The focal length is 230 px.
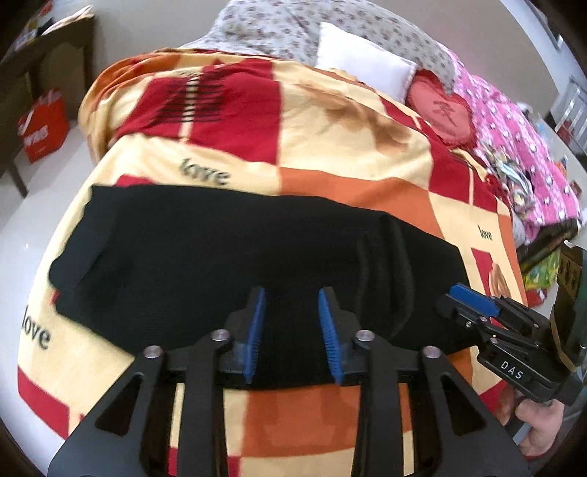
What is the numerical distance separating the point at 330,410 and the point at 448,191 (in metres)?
0.39

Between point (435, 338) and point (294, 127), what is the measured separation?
0.987ft

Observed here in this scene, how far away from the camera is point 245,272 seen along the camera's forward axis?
0.15 meters

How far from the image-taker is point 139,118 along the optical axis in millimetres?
228

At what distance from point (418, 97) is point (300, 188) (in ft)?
2.83

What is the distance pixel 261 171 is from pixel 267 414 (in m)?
0.23

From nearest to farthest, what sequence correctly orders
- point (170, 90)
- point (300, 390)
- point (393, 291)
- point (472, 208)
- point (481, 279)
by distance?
1. point (300, 390)
2. point (393, 291)
3. point (170, 90)
4. point (481, 279)
5. point (472, 208)

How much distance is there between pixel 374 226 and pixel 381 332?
3.76 inches

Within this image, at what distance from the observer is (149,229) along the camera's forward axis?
0.490ft

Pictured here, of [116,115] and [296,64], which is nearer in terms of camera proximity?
[116,115]

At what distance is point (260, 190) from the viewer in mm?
215

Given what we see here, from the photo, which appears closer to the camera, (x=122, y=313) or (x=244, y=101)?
(x=122, y=313)

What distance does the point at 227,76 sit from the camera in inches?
9.92

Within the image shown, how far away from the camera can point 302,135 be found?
28.0 centimetres

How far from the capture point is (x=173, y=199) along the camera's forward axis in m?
0.17

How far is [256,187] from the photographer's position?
21.5 centimetres

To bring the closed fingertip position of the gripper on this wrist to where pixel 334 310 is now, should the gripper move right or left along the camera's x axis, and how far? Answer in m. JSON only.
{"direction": "right", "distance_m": 0.020}

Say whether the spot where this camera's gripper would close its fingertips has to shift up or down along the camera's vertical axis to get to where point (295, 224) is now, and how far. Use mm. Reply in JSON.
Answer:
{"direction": "up", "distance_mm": 47}

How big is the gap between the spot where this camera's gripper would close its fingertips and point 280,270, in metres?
0.03

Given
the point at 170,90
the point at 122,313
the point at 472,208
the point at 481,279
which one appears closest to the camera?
the point at 122,313

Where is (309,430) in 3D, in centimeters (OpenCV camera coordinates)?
(1.3, 14.0, 12.1)

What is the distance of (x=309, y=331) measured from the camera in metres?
0.15

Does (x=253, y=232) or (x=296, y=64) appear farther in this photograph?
(x=296, y=64)

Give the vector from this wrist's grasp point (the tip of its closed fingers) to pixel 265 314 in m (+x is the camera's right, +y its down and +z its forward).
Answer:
(-0.017, 0.016, 0.016)

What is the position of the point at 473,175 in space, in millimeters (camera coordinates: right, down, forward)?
(373, -131, 335)

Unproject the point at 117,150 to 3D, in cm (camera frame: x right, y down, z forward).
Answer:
(-21.7, -11.2, 20.5)

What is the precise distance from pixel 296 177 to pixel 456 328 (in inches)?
9.60
